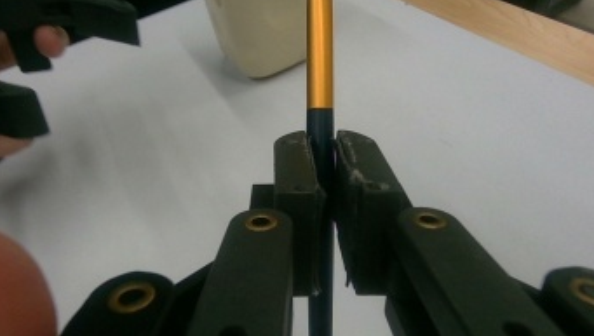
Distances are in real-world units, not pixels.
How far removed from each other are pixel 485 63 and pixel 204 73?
9.75 inches

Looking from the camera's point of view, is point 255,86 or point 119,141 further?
point 255,86

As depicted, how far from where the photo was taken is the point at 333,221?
4.03 inches

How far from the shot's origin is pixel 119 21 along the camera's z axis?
0.725 ft

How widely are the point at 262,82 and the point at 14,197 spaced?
8.43 inches

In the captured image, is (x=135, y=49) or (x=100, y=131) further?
(x=135, y=49)

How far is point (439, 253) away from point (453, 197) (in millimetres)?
183

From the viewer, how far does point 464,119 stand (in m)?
0.277

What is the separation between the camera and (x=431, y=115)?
0.933ft

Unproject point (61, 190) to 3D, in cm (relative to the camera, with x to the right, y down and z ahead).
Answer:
(-17.5, 1.7, 27.9)

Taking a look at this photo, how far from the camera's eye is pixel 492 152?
0.831ft

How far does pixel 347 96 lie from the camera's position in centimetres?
31.1

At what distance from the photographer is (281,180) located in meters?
0.084

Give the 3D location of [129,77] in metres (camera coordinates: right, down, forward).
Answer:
(-0.164, -0.089, 0.371)

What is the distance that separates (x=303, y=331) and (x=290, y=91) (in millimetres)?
200

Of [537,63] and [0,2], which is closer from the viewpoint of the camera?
[0,2]

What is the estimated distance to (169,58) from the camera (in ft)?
1.264

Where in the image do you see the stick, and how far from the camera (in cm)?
(321, 46), 11.1 cm

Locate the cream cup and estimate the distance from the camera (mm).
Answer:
(262, 20), 295 mm
